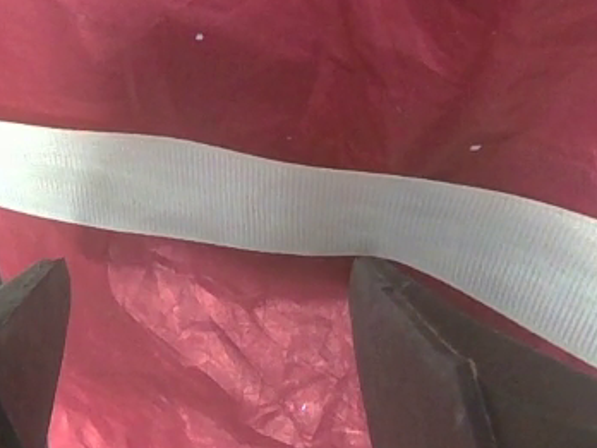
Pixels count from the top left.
### What's the range from the camera to the spot at pixel [229, 301] in mm?
170 mm

### What's the range from the camera to the spot at pixel [453, 237] in mm?
146 mm

### What's the range from the camera to the spot at pixel [23, 189] in mm?
157 mm

### What's the range from the camera to the spot at pixel [556, 337] in mm?
146 mm

